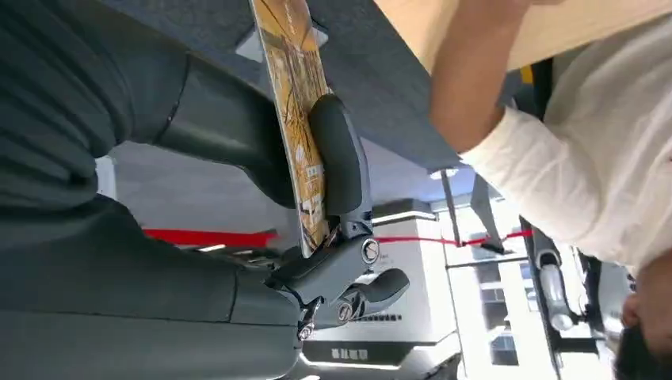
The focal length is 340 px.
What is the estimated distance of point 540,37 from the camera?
435 millimetres

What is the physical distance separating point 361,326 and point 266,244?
479.4 cm

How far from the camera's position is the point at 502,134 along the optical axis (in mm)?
506

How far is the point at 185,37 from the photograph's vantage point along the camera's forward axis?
140.8 cm

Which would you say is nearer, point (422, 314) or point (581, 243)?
point (581, 243)

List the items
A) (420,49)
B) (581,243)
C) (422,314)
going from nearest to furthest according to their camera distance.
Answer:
(420,49), (581,243), (422,314)

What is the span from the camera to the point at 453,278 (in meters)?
5.792

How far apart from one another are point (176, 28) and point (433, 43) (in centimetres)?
128.9

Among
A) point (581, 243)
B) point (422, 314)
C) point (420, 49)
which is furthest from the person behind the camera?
point (422, 314)

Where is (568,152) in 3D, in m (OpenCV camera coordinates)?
(0.364, -0.063, 0.532)

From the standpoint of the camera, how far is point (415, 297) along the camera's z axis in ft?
17.257

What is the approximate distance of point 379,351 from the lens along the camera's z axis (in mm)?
5353

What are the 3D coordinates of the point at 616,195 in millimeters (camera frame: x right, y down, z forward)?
(439, 4, 533)

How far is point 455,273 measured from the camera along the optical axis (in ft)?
18.999

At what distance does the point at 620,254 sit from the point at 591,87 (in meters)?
0.297

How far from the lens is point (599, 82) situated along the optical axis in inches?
22.12

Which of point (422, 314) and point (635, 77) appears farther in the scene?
point (422, 314)

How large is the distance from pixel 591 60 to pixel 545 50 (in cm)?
19.9

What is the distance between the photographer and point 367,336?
551.6 centimetres

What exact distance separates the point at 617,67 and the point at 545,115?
0.429ft

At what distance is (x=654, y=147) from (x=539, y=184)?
179 millimetres

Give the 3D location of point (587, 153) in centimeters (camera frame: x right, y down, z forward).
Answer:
(40.6, -6.2, 54.8)
